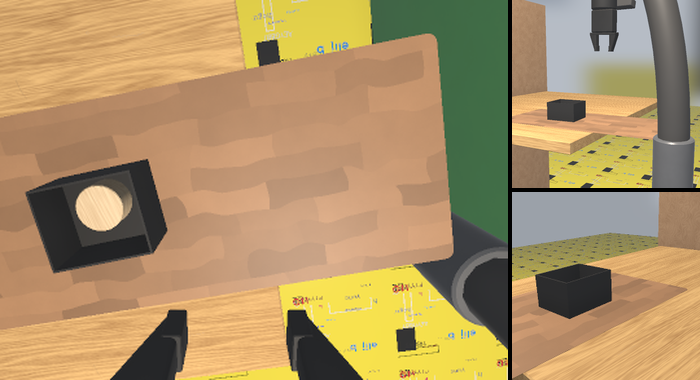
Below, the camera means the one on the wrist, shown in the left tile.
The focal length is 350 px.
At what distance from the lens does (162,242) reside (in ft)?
1.226

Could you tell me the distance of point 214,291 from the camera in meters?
0.389

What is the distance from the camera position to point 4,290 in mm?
387

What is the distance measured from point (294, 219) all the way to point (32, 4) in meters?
0.331

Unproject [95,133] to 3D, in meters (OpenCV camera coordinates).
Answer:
(-0.161, -0.057, 0.342)

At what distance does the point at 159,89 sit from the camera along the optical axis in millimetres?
332

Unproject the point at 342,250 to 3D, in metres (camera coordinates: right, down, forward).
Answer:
(0.093, 0.063, 0.378)

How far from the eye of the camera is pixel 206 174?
35.5 centimetres

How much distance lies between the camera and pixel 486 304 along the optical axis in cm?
33.3

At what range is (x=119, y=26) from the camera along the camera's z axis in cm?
31.6

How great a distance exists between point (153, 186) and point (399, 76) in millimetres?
266

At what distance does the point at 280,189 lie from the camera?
1.180 feet

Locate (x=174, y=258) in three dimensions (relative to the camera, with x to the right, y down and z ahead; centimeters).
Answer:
(-8.7, 7.3, 37.9)

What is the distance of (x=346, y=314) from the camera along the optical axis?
3.761 feet
